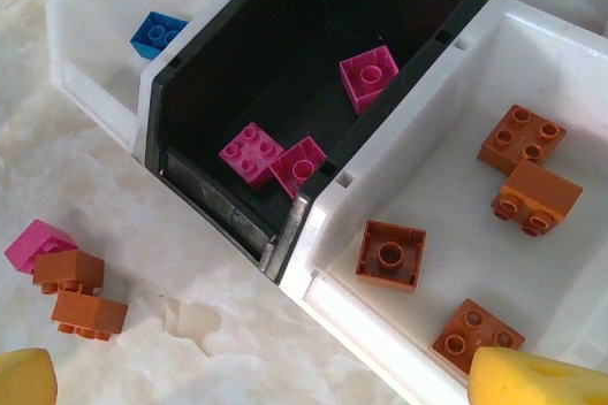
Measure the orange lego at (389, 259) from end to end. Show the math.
Physical size ≈ 3.3 cm
Edges: (384, 286), (396, 226)
Size in pixels = √((396 − 384)² + (286 − 226)²) = 61 px
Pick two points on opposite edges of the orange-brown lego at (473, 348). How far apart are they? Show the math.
Physical size ≈ 3.1 cm
Edges: (460, 368), (496, 317)
Size in pixels = √((496 − 460)² + (368 − 317)²) = 62 px
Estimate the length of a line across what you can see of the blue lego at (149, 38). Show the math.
Physical size ≈ 3.6 cm
Edges: (138, 51), (170, 16)
Size in pixels = √((170 − 138)² + (51 − 16)²) = 47 px
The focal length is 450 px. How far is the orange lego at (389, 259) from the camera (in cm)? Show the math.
Depth = focal length × physical size ÷ size in pixels = 450 × 3.3 ÷ 61 = 24.3 cm
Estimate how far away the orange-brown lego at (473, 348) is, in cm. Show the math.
Depth = focal length × physical size ÷ size in pixels = 450 × 3.1 ÷ 62 = 22.5 cm
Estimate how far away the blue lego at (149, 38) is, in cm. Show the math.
Depth = focal length × physical size ÷ size in pixels = 450 × 3.6 ÷ 47 = 34.5 cm
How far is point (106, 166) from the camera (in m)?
0.344
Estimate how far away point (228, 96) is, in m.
0.299
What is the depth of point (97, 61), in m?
0.352
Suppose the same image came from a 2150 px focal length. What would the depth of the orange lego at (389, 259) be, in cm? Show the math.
Depth = focal length × physical size ÷ size in pixels = 2150 × 3.3 ÷ 61 = 116.3 cm
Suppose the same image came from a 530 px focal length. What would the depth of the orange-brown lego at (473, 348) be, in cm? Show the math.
Depth = focal length × physical size ÷ size in pixels = 530 × 3.1 ÷ 62 = 26.5 cm
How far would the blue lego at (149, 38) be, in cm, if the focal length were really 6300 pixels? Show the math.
Depth = focal length × physical size ÷ size in pixels = 6300 × 3.6 ÷ 47 = 482.6 cm
